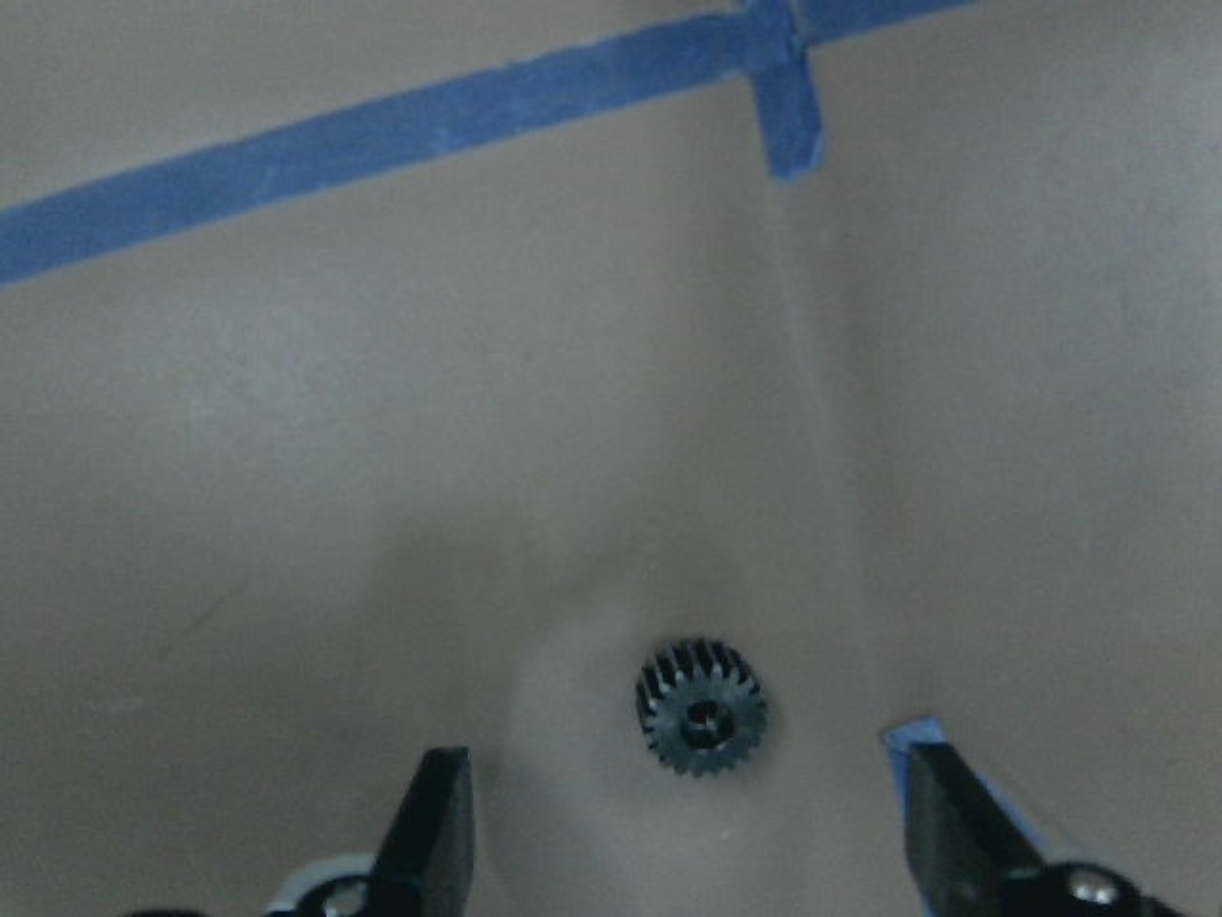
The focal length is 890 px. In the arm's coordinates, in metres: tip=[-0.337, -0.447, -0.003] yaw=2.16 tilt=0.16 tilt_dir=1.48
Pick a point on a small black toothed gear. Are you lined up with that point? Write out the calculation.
Small black toothed gear: pixel (701, 707)
Where the gripper would land: (684, 779)
Offset right in the image ~ 0.003 m
Offset up in the image ~ 0.014 m
Image right, in the arm's axes = (cos(yaw), sin(yaw)) = (cos(2.16), sin(2.16)) = (-0.556, 0.831)
Image up, in the arm's axes = (-sin(yaw), cos(yaw)) = (-0.831, -0.556)
Move = offset right * image right + offset up * image up = 0.003 * (-0.556, 0.831) + 0.014 * (-0.831, -0.556) = (-0.013, -0.005) m
Target = tip + move = (-0.337, -0.447) + (-0.013, -0.005) = (-0.350, -0.452) m
Distance to move = sqrt((-0.013)**2 + (-0.005)**2) = 0.014 m
Lined up (within 0.02 m)? 0.014 < 0.02, so yes
